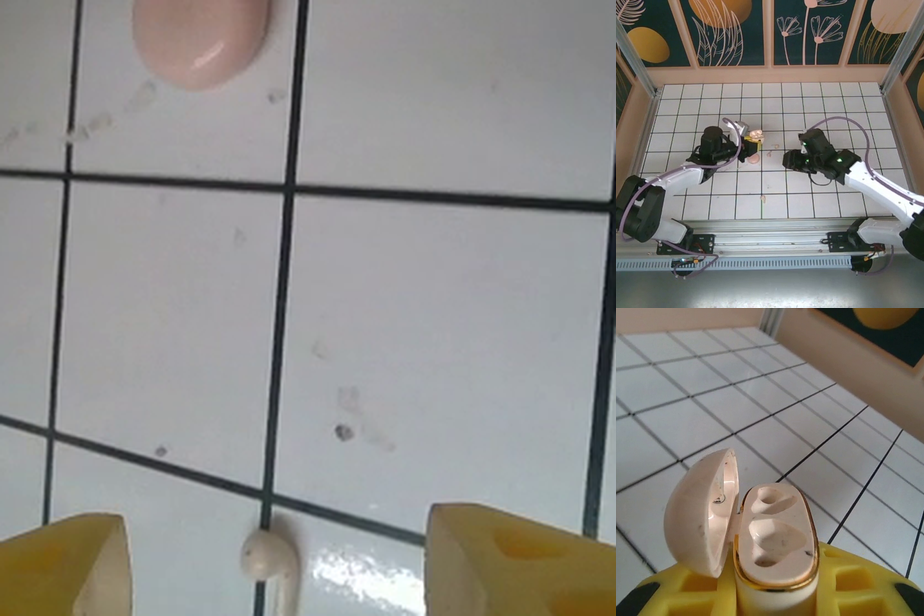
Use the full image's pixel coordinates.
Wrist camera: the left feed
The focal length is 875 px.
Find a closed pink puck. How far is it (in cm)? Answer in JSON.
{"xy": [199, 5], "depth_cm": 27.9}
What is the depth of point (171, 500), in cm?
30.5
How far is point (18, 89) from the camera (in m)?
0.35
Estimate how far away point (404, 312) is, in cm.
25.8
